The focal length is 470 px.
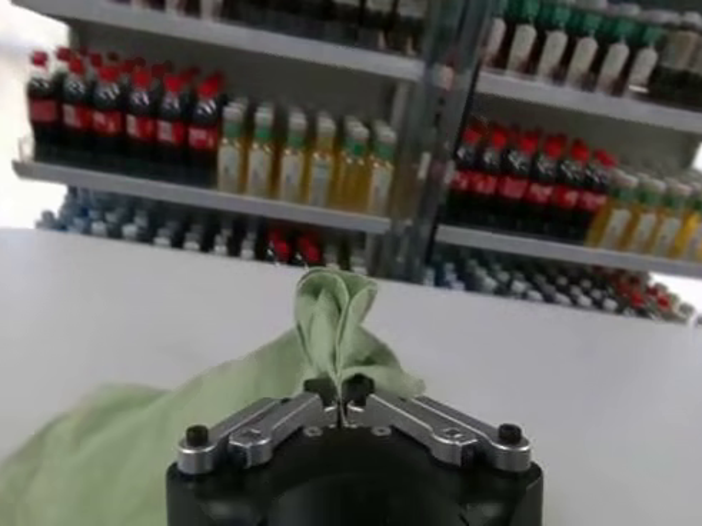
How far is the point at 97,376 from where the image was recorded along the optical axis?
1.214 ft

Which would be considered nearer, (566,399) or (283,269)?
(566,399)

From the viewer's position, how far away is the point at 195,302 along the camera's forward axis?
50.4cm

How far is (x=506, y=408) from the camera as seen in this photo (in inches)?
17.94

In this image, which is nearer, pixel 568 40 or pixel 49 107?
pixel 49 107

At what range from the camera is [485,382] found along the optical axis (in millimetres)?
485

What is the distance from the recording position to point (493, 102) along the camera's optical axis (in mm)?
1397

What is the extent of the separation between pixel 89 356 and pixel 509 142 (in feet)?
3.581

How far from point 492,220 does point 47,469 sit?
3.672 ft

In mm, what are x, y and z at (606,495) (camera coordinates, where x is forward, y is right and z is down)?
(381, 200, 182)

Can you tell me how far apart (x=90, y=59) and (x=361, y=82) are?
70.0 cm

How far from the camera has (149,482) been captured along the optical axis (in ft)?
0.942

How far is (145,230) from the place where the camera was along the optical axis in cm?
115.5

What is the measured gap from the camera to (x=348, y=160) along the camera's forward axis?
1118mm

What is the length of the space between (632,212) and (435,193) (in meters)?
0.564

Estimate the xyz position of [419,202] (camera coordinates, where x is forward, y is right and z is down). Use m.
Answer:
(1.044, 0.148, -0.132)

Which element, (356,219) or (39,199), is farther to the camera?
(39,199)
